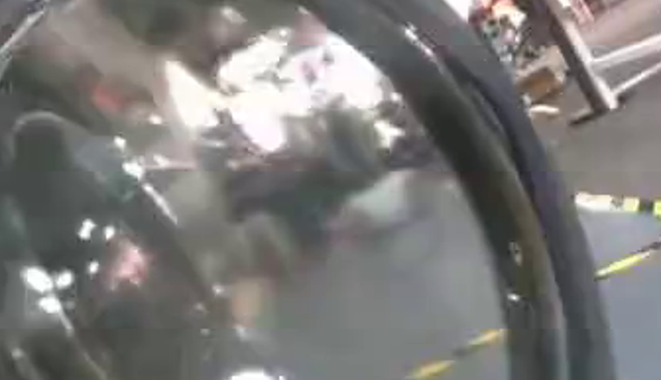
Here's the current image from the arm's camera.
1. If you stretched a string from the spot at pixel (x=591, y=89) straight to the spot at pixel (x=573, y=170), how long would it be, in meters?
Roughly 0.996m in a straight line.
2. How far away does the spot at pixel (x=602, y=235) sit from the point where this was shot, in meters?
Its depth is about 2.029m.
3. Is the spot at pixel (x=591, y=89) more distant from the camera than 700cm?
No
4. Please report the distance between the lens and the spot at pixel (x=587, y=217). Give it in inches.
90.3in from the camera.
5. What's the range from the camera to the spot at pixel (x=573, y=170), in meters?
About 3.097m.
